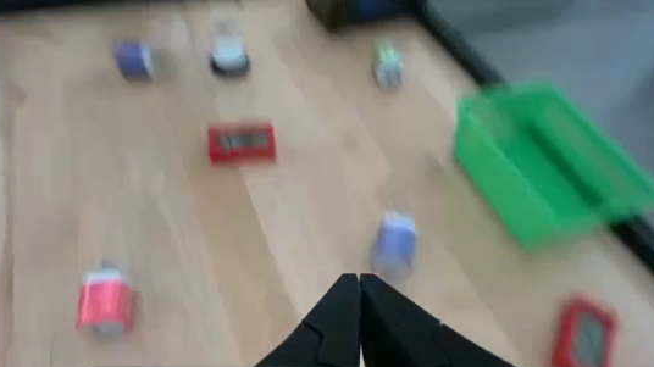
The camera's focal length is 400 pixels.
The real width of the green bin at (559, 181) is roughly 4.7 inches.
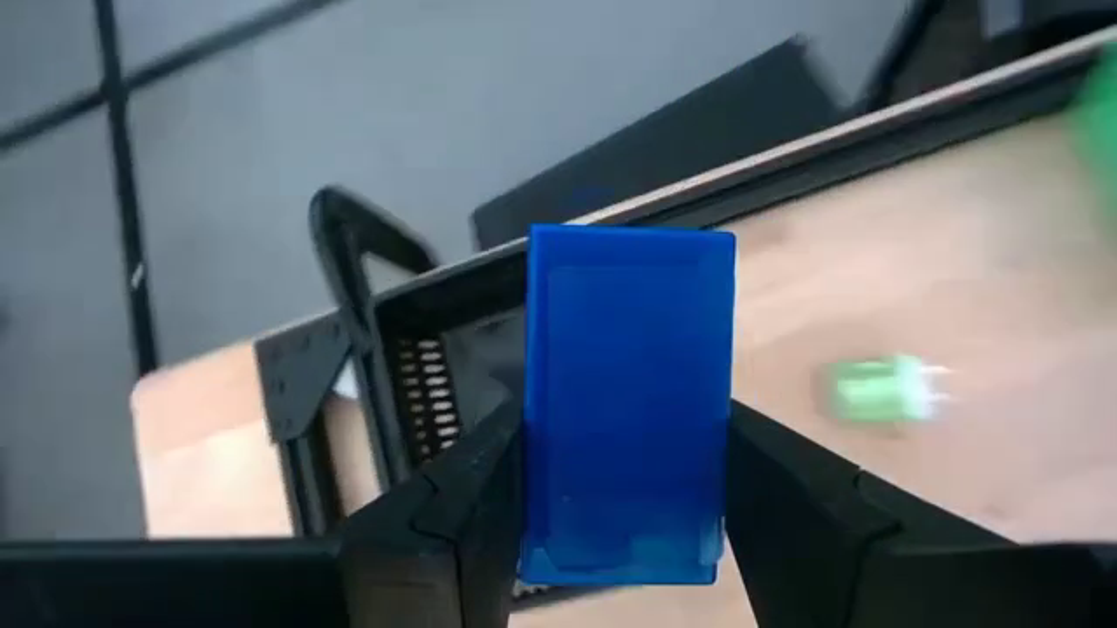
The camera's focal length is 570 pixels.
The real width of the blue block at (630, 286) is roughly 1.3 inches.
